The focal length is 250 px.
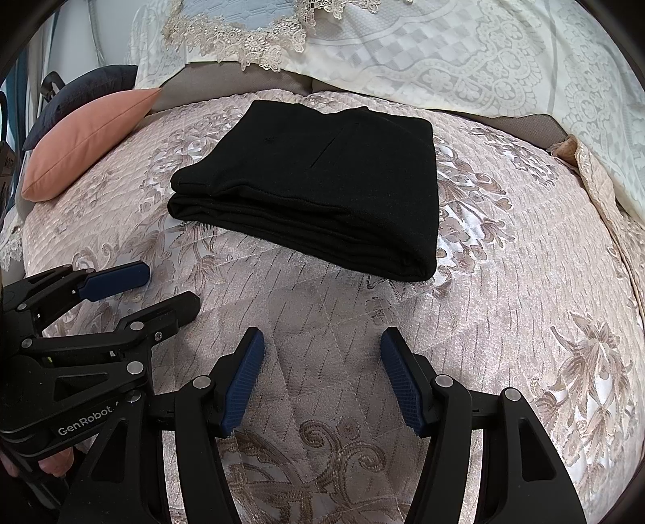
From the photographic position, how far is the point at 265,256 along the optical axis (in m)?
0.15

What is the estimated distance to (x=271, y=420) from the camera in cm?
9.5

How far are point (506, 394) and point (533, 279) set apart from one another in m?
0.11

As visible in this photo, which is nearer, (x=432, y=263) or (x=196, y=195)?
(x=432, y=263)

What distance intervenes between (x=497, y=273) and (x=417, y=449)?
0.12m

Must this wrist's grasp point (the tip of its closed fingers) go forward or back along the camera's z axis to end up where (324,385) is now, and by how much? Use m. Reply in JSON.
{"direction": "back", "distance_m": 0.025}

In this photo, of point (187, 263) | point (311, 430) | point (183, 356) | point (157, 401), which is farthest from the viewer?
point (187, 263)

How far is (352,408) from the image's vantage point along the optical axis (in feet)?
0.32

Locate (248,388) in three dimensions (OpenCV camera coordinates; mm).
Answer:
(-29, 47, 88)

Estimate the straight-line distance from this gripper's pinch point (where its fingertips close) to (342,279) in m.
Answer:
0.04

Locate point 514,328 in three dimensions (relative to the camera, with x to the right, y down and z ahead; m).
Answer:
(0.112, 0.033, 0.108)

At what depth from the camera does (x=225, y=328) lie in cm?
12.3

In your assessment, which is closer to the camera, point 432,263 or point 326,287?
point 432,263

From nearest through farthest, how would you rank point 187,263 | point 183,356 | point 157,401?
point 157,401 → point 183,356 → point 187,263

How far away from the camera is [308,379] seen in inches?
4.18

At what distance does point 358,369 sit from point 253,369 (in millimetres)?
48

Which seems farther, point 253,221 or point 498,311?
point 253,221

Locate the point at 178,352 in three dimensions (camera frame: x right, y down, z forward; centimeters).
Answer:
(-7.9, 4.5, 11.5)

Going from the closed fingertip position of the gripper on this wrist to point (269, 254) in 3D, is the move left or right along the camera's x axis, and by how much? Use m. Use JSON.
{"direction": "left", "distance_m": 0.034}

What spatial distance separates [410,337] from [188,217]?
18.5 cm

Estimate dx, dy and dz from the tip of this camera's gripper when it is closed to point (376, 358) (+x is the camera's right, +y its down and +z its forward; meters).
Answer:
(0.025, 0.006, -0.019)

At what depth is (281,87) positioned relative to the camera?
42.3 cm

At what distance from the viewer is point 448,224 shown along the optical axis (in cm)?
15.8

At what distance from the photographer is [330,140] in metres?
0.19

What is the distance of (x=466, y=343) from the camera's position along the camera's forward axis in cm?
10.8

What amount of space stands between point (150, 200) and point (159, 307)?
0.694ft

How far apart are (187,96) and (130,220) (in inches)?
19.72
